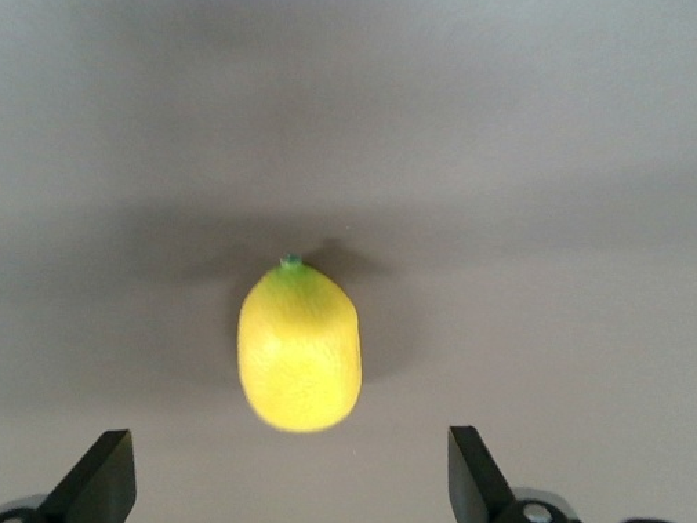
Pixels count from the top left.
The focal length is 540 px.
Along whichever side is longest, how long is the lemon (m)? No need to be exact. Number only.
Answer: 0.08
Teleop here, how wide is the lemon so I can set the jaws (m)? No need to be exact. Number only.
Answer: 0.06
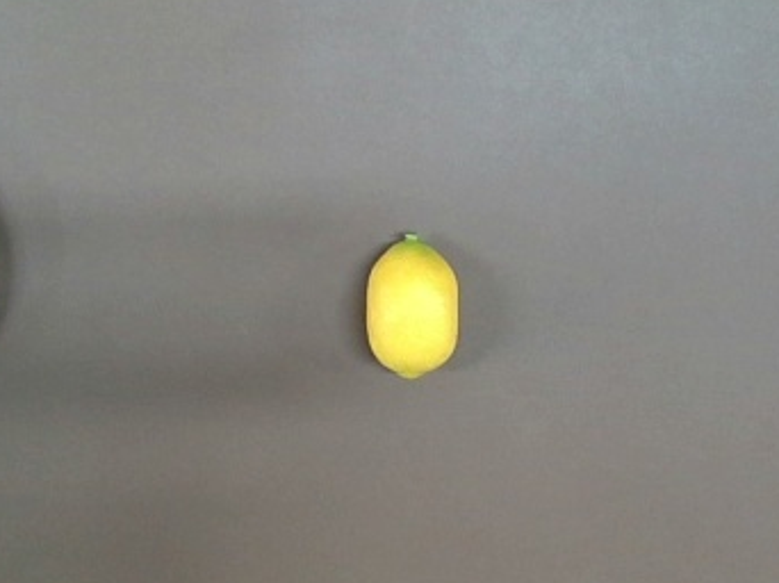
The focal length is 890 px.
Along whichever side is longest, how long is the yellow lemon (m)? No need to be exact. Number only.
Answer: 0.09
Teleop here, how wide is the yellow lemon so I can set the jaws (m)? No need to be exact. Number only.
Answer: 0.06
